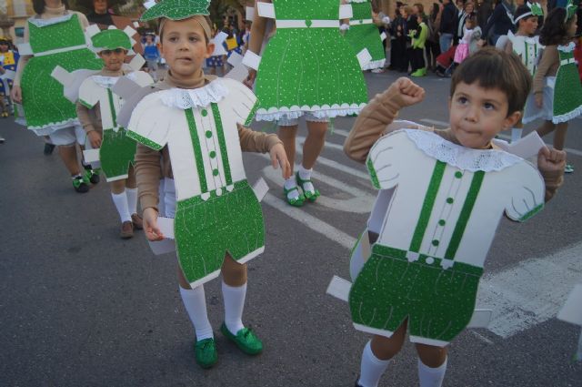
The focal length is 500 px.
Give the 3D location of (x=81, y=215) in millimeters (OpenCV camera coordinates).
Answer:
(-1941, 202, 4656)

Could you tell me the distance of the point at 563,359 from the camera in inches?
95.3

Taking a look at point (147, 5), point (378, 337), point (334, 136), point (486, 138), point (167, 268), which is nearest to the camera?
point (486, 138)

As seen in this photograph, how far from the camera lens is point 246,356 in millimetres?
2553

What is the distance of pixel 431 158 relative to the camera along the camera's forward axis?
166 cm

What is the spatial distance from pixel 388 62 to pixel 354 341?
14039 mm

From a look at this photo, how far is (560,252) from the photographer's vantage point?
3467 millimetres

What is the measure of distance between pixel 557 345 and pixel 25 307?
304cm

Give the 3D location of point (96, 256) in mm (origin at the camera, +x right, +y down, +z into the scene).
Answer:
(-1462, 472, 3787)

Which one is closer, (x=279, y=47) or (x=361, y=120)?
(x=361, y=120)

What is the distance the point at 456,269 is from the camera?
1732mm

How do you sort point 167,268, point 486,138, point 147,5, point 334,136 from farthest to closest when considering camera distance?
point 334,136
point 167,268
point 147,5
point 486,138

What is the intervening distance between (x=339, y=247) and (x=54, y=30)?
3.24 meters

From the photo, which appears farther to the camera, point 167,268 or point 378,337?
point 167,268

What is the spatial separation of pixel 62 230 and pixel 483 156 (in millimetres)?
3755

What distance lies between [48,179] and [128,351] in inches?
154

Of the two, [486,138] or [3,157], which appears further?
[3,157]

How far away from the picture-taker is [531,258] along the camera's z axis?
3.41 m

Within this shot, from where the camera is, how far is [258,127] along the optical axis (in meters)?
8.07

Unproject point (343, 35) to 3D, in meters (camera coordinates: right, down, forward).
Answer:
(0.43, -1.29, 4.10)

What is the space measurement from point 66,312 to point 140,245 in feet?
3.14

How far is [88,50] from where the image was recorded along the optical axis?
15.4 feet

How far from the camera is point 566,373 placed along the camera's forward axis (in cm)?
233
